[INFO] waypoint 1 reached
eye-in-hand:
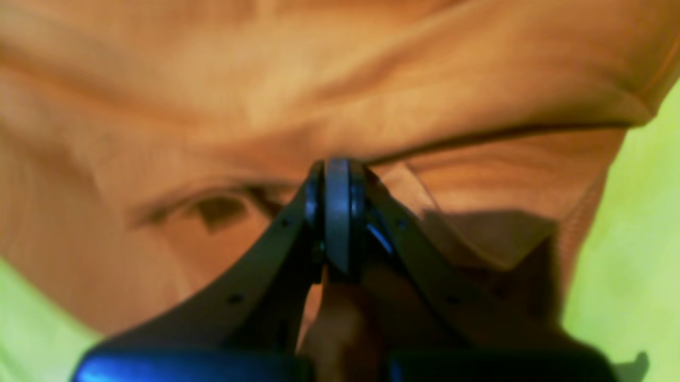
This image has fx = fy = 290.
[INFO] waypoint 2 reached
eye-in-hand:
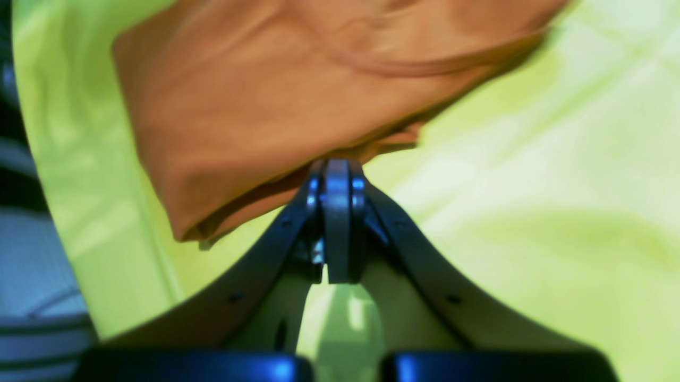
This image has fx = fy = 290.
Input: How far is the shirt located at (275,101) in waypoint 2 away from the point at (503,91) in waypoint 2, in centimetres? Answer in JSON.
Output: {"answer_cm": 15.0}
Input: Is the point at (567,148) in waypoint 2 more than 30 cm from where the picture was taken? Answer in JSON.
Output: {"answer": false}
